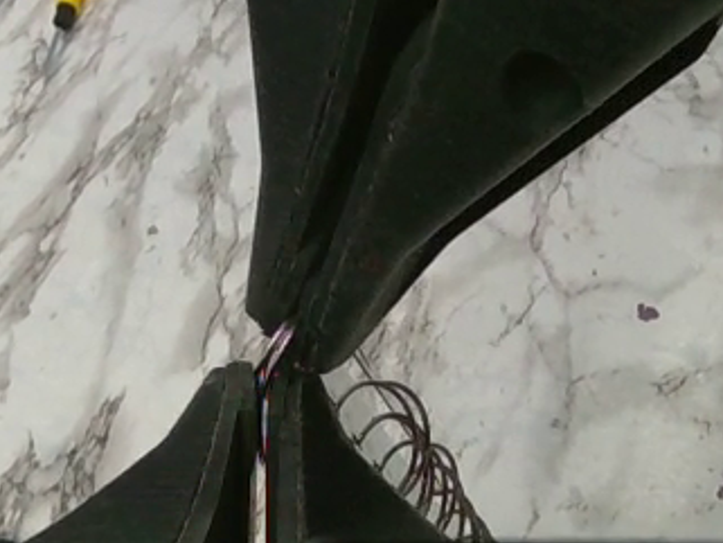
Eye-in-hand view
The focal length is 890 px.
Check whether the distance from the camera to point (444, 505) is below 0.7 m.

Yes

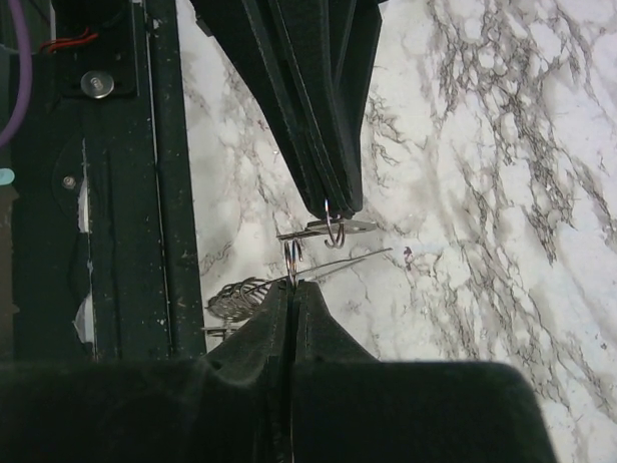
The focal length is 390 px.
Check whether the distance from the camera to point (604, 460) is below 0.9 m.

Yes

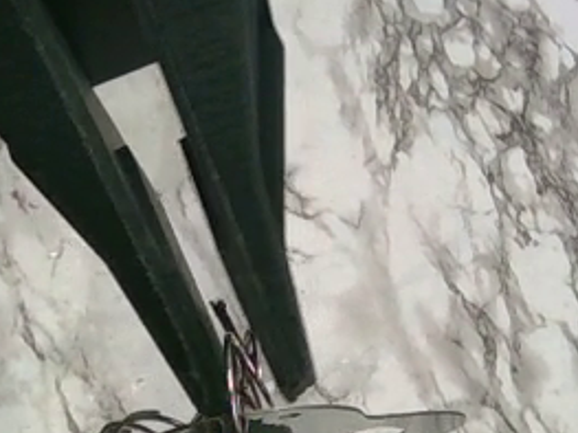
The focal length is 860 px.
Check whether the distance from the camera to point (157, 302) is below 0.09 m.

No

